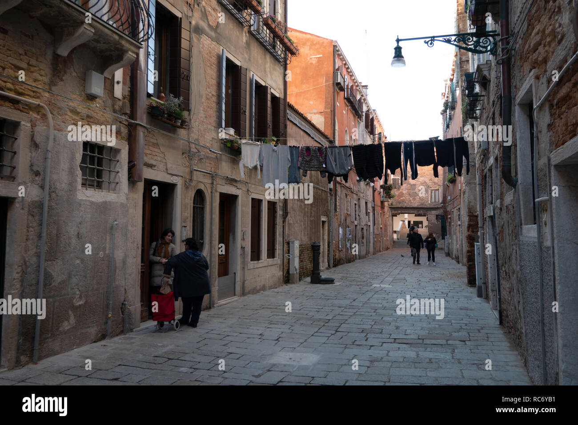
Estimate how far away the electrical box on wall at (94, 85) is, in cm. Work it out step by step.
Endpoints: (94, 71), (94, 97)
True span: about 35.1 cm
Apparent span = 97 - 71 = 26 px
Focal length: about 460 px
Depth = focal length * true span / apparent span = 460 * 35.1 / 26 = 621.0 cm
